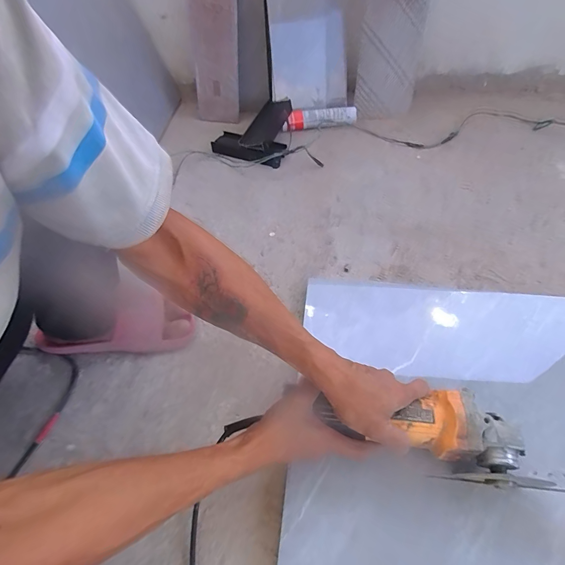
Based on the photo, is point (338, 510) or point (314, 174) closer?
point (338, 510)

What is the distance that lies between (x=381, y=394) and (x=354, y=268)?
13.09 inches

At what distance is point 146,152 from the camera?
28.6cm

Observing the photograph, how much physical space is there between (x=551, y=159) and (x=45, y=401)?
1239 mm

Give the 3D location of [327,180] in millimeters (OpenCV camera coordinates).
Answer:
(113, -253, 855)

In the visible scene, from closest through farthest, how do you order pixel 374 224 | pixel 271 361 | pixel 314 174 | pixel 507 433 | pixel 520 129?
1. pixel 507 433
2. pixel 271 361
3. pixel 374 224
4. pixel 314 174
5. pixel 520 129

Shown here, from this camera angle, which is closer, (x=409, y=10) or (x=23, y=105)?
(x=23, y=105)

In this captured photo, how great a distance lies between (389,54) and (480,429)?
3.358ft

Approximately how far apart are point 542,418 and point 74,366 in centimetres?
65.3

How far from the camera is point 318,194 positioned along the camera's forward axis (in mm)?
818

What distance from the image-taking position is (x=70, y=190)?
23.7 cm

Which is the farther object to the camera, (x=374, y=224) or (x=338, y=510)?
(x=374, y=224)

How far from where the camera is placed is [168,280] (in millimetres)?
320

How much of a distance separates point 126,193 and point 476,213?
74.9 centimetres

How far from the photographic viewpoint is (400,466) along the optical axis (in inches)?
16.08

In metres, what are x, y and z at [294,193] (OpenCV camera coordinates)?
(0.028, -0.210, 0.815)

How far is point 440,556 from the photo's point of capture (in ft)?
1.178

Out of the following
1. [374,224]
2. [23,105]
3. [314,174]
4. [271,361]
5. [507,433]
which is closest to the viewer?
[23,105]

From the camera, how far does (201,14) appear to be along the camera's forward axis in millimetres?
960

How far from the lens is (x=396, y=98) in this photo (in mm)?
1043

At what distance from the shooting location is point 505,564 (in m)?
0.356

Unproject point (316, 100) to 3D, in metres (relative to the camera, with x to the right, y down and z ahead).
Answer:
(0.113, -0.599, 1.129)

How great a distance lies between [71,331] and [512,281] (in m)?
0.755
